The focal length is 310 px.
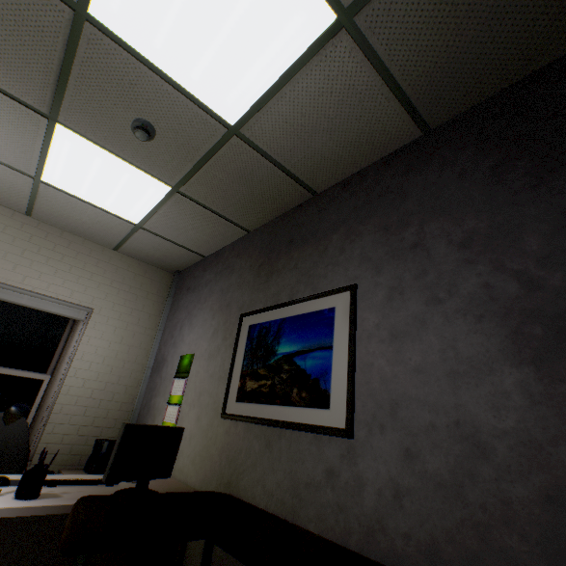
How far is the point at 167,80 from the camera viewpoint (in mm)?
1953

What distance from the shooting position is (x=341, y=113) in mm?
1989

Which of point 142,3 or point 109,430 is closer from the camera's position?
point 142,3

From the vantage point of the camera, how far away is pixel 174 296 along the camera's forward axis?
4515 mm

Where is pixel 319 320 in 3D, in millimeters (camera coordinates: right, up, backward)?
(255, -257, -2141)

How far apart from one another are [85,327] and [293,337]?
9.96 feet

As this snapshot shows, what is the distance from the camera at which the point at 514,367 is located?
1.25 meters

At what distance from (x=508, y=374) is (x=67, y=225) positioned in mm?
4546

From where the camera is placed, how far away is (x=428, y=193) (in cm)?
185

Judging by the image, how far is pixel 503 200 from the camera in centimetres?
151

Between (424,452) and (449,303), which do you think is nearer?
(424,452)

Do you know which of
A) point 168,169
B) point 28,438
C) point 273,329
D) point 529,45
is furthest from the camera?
point 28,438

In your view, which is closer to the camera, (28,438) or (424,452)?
(424,452)

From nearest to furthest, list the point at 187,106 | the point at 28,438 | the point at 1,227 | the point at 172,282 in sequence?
the point at 187,106 < the point at 28,438 < the point at 1,227 < the point at 172,282

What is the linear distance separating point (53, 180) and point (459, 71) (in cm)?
353

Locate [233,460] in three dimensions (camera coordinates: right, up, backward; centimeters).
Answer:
(-36, -129, -230)

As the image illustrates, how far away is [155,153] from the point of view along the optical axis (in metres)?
2.54

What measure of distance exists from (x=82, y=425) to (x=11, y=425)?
3.10 ft

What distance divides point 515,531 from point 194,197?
306 cm

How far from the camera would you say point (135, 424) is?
2166 millimetres

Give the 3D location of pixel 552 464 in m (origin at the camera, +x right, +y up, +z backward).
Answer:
(0.93, -0.62, -1.08)

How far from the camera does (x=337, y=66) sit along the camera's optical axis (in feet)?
5.66

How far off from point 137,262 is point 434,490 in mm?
4402
